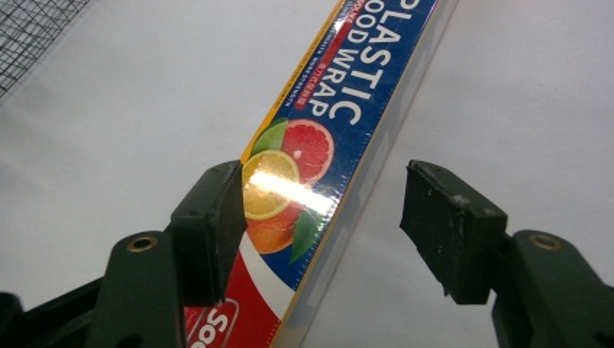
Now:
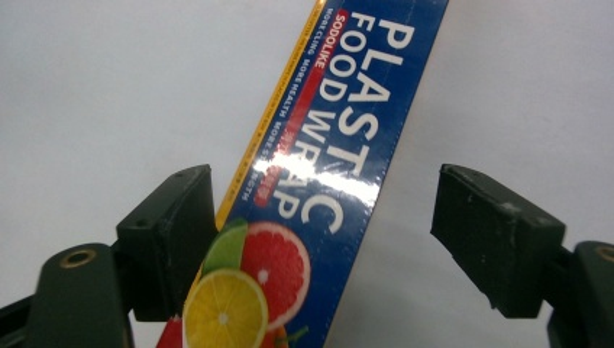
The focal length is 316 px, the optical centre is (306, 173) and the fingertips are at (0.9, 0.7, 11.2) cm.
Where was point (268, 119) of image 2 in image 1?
[308, 56]
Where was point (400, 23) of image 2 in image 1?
out of view
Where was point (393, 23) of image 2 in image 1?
out of view
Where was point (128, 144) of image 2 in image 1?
[191, 105]
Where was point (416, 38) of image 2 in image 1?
[422, 2]
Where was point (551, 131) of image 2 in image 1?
[544, 91]
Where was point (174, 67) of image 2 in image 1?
[234, 52]
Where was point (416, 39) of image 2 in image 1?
[422, 3]
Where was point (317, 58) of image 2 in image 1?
[347, 17]
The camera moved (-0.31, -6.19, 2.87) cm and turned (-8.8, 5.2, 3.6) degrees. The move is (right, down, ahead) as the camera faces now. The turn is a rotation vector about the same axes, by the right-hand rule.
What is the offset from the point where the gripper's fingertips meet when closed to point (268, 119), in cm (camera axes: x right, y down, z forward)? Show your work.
Same point in image 1: (308, 56)
Lens distortion: small
With the camera's turn undone = (308, 56) rotated by (8.8, -5.2, -3.6) degrees = (269, -3)
Disparity in y = -3 - 119 = -122 px
Pixels from centre = -3 - 173 = -176 px
Depth = (focal length * move down - pixels from centre * move ahead) / disparity = (316 * (-6.19) - (-176) * 2.87) / (-122) = (-1956.04 - (-505.12)) / (-122) = -1450.92 / (-122) = 11.9 cm
Right of the camera = (x - centre x) * depth / focal length = (268 - 306) * 11.9 / 316 = -1.4 cm
Down from the camera = (y - centre y) * depth / focal length = (119 - 173) * 11.9 / 316 = -2.0 cm
From the fingertips = (right, down, depth) - fingertips = (-1.4, -2.0, 11.9) - (0.9, 0.7, 11.2) = (-2.3, -2.7, 0.7) cm
If I closed now, would that point be between the fingertips? no
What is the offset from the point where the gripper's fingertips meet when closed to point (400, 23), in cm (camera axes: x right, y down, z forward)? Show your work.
Same point in image 1: out of view, so can't triangulate
Estimated depth ~ 12.1 cm
Right of the camera = (x - centre x) * depth / focal length = (400 - 306) * 12.1 / 316 = 3.6 cm
Down from the camera = (y - centre y) * depth / focal length = (23 - 173) * 12.1 / 316 = -5.7 cm
From the fingertips = (right, down, depth) - fingertips = (3.6, -5.7, 12.1) - (0.9, 0.7, 11.2) = (2.7, -6.4, 0.9) cm
If I closed now, would that point be between the fingertips? no
